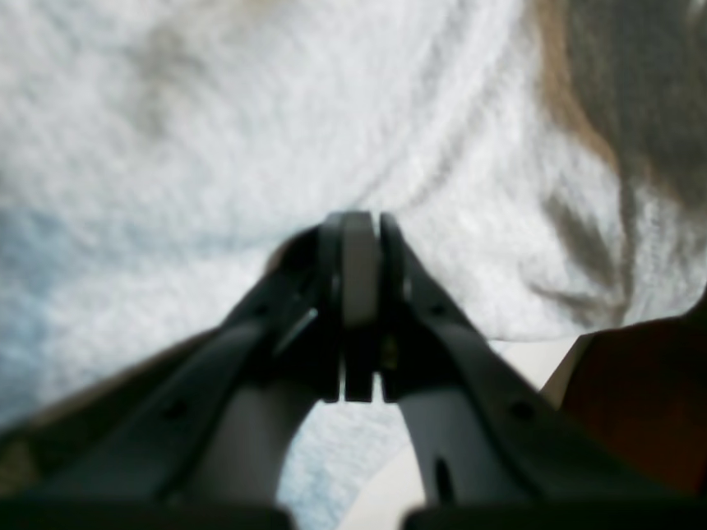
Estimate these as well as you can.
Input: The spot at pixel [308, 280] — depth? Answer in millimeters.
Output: 98 millimeters.
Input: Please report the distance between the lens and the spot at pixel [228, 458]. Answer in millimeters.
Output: 68 millimeters.
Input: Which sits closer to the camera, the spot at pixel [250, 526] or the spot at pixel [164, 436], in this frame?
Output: The spot at pixel [250, 526].
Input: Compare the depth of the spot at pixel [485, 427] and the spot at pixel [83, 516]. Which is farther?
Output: The spot at pixel [485, 427].
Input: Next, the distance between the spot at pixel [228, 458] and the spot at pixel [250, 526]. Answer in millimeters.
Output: 30 millimeters.
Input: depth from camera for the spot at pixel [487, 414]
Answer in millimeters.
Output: 63 millimeters.
